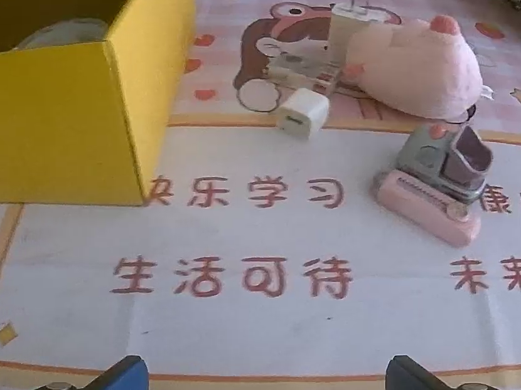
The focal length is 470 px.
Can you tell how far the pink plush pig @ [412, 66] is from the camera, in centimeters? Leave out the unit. 30.4
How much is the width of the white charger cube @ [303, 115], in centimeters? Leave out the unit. 3.3
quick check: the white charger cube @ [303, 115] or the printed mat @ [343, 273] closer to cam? printed mat
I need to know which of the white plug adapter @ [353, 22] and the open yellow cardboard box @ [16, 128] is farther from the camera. white plug adapter
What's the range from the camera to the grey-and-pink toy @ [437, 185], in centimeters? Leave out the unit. 28.7
